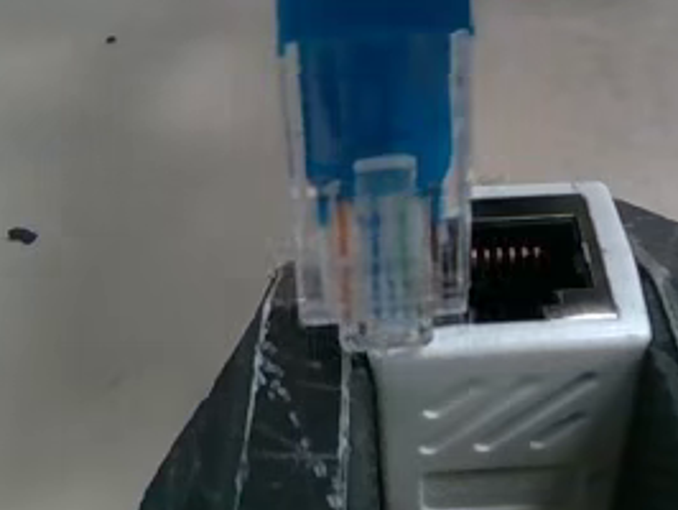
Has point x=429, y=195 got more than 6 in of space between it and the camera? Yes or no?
no
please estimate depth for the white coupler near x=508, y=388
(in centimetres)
approximately 7.2 cm
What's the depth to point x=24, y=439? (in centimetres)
approximately 10.7 cm
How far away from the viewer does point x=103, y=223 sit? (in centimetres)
approximately 12.8 cm
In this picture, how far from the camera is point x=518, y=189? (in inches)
approximately 3.3 in
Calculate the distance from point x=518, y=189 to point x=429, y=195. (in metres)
approximately 0.021 m
